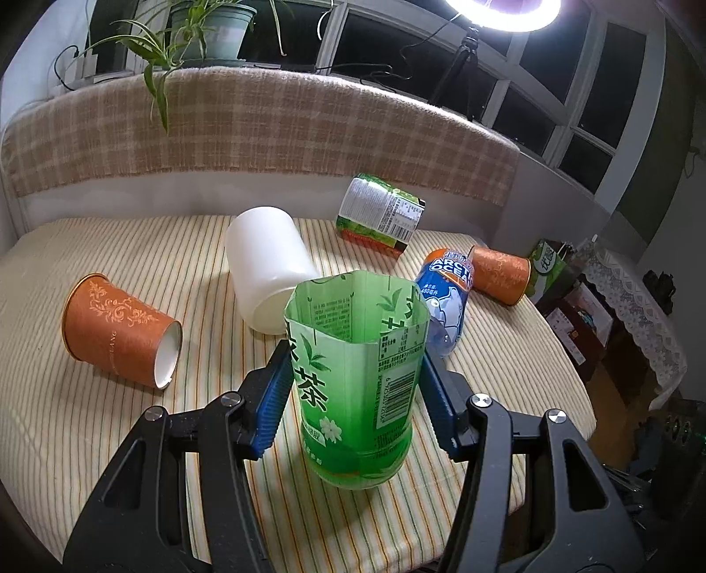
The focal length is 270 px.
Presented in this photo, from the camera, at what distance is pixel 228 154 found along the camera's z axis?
11.87 inches

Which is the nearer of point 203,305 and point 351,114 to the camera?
point 203,305

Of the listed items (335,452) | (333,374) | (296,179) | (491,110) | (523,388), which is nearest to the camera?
(333,374)

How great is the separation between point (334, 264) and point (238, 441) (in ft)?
0.893

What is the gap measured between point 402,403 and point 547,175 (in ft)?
2.221

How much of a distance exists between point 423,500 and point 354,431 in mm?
122

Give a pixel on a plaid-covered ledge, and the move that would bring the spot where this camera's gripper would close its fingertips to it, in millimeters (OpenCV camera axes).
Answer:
(264, 128), offset (-113, -226, 162)

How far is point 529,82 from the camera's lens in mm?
1026

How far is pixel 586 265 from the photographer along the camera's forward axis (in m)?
0.766

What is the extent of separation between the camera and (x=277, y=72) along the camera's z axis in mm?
252

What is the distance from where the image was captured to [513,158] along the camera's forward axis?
434 mm

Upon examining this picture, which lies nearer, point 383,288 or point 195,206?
point 383,288

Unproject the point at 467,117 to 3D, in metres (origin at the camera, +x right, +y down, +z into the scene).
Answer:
(0.231, -0.328, 0.443)

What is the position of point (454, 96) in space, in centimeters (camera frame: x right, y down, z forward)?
(51.8, -94.0, 109.2)

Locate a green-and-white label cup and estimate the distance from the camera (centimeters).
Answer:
(357, 396), 10.1 centimeters

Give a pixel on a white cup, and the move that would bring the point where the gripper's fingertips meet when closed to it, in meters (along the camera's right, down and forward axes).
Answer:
[268,273], offset (-0.063, -0.039, 0.065)

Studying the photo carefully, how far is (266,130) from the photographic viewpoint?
0.296 metres

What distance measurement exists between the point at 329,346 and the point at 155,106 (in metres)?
0.353

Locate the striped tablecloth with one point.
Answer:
(88, 441)

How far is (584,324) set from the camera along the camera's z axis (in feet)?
1.636

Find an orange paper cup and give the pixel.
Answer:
(118, 331)

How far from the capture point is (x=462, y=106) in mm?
1146
